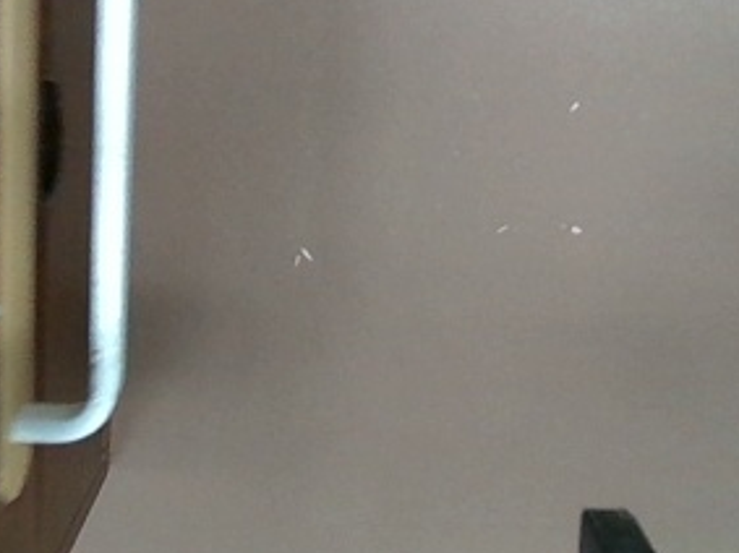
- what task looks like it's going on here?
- it's not clear, but it may involve the bar handle or the little white bits on the surface.
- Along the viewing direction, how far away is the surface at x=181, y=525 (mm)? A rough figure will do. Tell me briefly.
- It's about 493 mm away.
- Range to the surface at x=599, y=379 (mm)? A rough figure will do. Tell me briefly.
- Roughly 476 mm.
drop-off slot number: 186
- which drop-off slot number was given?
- slot 186
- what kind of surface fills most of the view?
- a plain grayish-brown surface
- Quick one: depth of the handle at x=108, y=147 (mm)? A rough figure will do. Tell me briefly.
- It's 276 mm away.
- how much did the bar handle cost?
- can't tell the price from a photo.
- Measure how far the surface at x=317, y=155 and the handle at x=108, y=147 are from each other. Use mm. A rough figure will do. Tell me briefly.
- ~176 mm
